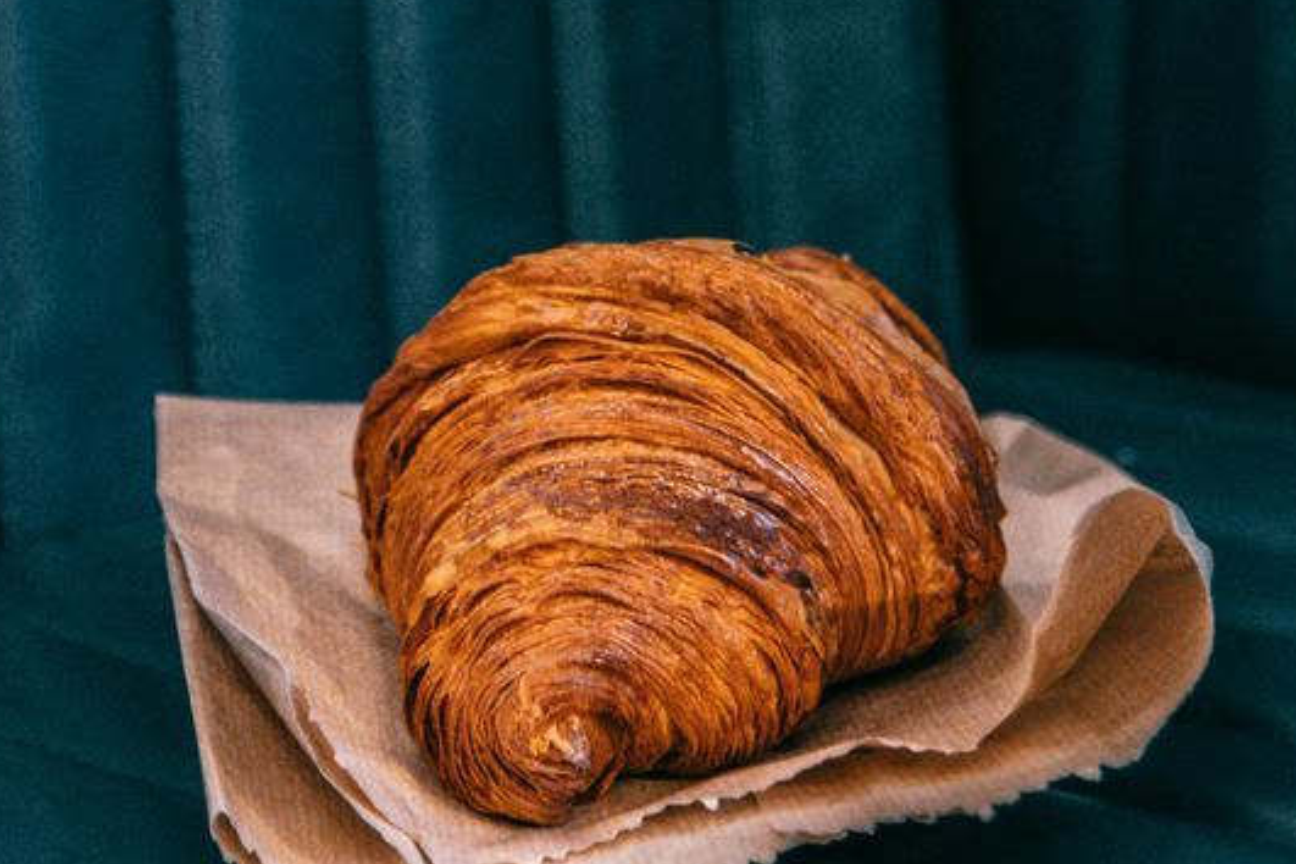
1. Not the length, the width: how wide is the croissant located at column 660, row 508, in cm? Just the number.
9.8
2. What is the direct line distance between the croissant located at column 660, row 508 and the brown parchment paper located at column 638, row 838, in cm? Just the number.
5.8
